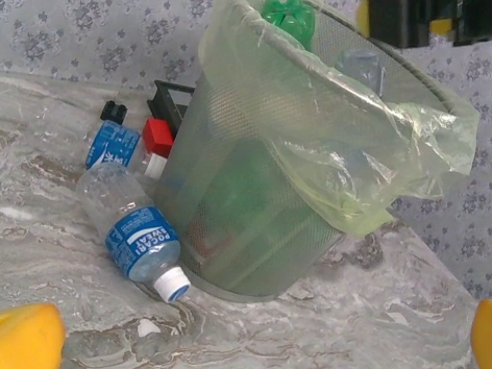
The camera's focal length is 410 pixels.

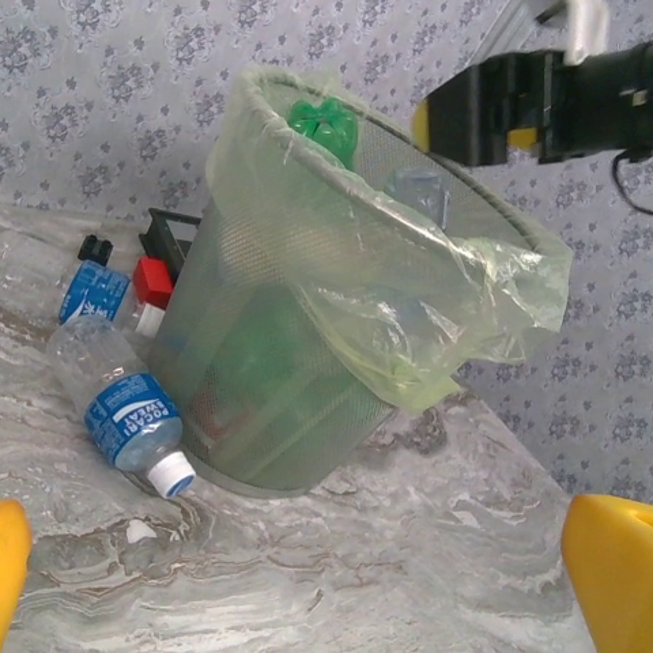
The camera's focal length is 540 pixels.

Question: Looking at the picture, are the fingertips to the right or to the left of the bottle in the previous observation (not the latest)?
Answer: right

